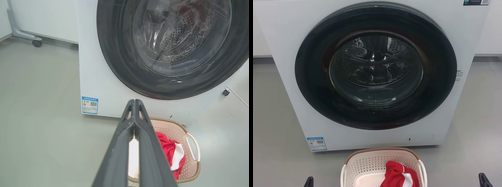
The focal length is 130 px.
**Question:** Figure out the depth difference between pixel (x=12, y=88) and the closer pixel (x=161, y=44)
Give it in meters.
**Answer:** 0.249 metres

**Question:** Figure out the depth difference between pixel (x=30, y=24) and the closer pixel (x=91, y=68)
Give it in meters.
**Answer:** 0.593 metres

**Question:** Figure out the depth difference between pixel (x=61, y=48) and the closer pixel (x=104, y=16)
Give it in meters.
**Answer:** 0.808 metres

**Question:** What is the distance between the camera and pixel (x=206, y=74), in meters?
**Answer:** 0.447 metres

